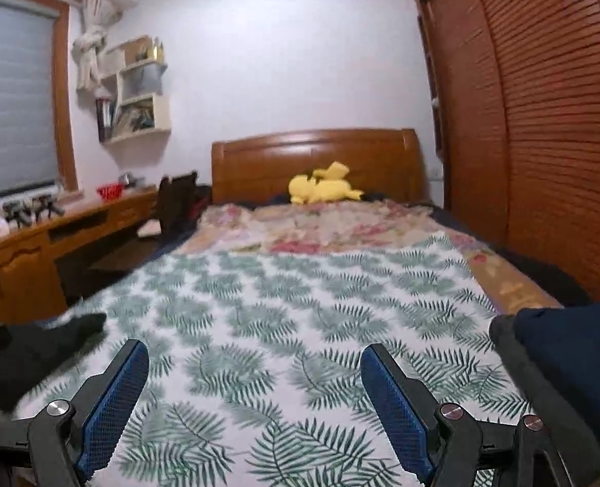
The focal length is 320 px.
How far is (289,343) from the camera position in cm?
63.2

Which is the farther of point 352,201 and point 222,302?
point 352,201

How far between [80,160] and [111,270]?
104.5 centimetres

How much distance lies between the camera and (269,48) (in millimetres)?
2025

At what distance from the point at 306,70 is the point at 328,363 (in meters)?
2.100

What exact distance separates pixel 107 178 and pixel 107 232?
0.792 m

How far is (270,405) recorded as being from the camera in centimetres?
45.0

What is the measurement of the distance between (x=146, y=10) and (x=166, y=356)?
9.262ft

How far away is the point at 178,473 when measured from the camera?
302mm

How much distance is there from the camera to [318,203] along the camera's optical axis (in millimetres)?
1925

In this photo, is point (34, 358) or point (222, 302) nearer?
point (34, 358)

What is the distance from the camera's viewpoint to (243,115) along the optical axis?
2.179 m

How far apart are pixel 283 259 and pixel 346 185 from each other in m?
0.979

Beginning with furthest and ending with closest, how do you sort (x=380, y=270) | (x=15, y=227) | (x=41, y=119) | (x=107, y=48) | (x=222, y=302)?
(x=107, y=48)
(x=41, y=119)
(x=15, y=227)
(x=380, y=270)
(x=222, y=302)

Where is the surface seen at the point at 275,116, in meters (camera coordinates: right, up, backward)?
(-0.156, 0.917, -2.166)

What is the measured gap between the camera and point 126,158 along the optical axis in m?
2.315

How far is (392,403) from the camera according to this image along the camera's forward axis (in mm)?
94

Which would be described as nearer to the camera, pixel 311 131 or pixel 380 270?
pixel 380 270

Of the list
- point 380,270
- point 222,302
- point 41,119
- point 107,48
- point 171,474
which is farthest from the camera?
point 107,48

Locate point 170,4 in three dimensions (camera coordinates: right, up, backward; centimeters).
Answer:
(-98.1, 204.3, -193.4)

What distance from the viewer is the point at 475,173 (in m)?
1.393

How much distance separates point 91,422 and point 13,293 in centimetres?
142.1

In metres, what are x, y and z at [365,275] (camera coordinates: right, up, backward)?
(0.201, -0.096, -0.950)
